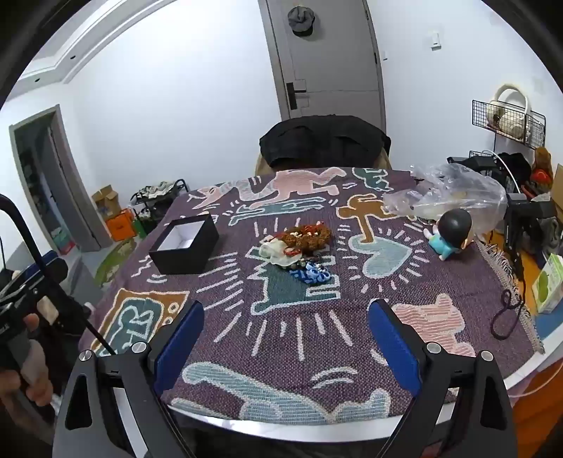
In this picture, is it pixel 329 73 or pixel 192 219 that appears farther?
pixel 329 73

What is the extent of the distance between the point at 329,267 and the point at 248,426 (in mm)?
256

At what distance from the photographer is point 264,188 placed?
0.619 metres

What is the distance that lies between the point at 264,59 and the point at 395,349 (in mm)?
1916

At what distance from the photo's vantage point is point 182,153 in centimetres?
175.0

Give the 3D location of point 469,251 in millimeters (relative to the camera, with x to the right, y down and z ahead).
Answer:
(340, 15, 291)

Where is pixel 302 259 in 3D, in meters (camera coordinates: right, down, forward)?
(0.029, 0.027, 0.350)

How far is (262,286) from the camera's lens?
329 mm

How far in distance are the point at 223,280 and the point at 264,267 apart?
74 millimetres

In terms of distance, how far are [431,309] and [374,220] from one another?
9.00 inches

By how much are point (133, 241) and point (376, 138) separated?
2587 millimetres

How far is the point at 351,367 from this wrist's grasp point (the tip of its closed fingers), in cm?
14.8

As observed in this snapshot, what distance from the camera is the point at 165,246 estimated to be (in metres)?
0.409

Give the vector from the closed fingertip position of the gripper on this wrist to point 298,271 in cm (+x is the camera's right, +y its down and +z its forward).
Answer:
(2.0, 0.8, 20.2)

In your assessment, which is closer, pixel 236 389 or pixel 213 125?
pixel 236 389

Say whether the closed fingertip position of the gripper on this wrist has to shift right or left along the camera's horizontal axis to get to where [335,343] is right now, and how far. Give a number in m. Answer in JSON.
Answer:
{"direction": "right", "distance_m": 0.059}

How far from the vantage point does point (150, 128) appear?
1566 millimetres

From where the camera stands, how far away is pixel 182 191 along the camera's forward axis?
190.5 centimetres

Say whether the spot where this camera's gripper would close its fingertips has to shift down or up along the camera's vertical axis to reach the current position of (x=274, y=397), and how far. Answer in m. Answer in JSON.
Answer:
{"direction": "down", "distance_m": 0.131}

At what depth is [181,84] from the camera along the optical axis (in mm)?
1347

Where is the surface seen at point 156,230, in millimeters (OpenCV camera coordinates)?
(-363, -34, 538)

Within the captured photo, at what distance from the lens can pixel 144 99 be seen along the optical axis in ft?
4.513

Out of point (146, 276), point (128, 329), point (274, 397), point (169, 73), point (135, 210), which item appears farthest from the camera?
point (135, 210)

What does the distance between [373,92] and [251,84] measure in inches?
39.56

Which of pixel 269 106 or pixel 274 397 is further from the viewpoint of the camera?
pixel 269 106

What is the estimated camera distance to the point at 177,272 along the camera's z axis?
14.96 inches

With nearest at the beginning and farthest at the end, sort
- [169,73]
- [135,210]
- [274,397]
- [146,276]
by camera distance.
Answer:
1. [274,397]
2. [146,276]
3. [169,73]
4. [135,210]
